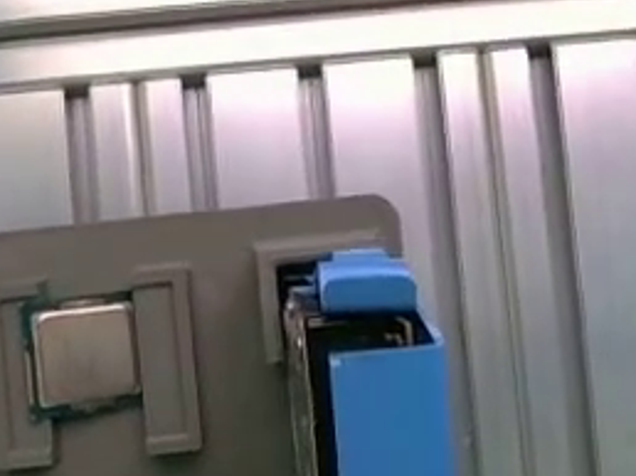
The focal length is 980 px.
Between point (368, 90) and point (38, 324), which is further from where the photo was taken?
point (368, 90)

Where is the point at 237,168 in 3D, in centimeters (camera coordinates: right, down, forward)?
(-2.7, -2.3, 32.7)

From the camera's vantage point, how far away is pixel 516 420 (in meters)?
0.331

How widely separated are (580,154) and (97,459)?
190 mm

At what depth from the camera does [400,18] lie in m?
0.330

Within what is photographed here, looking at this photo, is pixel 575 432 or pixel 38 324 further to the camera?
pixel 575 432

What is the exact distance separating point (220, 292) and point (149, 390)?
0.126ft

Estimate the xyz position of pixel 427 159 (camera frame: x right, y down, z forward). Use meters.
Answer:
(0.037, -0.027, 0.331)

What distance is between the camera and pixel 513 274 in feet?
1.085

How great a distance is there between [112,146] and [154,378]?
0.078 meters

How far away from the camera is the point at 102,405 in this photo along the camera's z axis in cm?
31.2

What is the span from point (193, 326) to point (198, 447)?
38 mm

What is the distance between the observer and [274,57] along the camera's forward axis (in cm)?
32.8

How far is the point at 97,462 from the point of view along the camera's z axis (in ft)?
1.043

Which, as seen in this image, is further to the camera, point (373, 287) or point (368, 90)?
point (368, 90)

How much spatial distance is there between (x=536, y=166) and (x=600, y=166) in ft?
0.073

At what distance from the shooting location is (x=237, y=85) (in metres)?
0.328

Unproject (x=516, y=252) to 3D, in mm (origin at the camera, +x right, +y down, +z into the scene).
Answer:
(67, 5, 331)

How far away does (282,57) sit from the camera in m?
0.328

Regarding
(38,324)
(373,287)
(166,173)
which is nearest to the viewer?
(373,287)

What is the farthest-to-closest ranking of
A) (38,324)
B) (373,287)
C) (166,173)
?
(166,173) → (38,324) → (373,287)

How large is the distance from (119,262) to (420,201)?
0.102 metres

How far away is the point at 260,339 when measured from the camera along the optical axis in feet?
1.050
